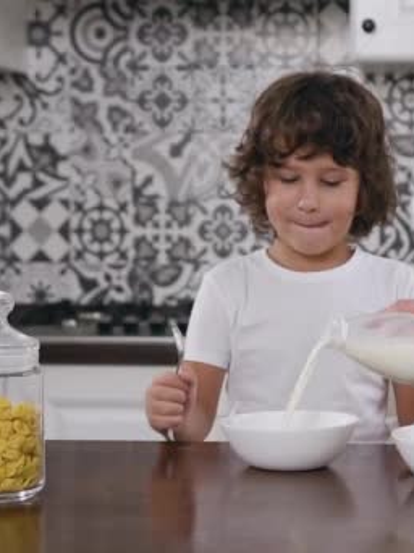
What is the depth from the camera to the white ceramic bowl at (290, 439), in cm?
136.2
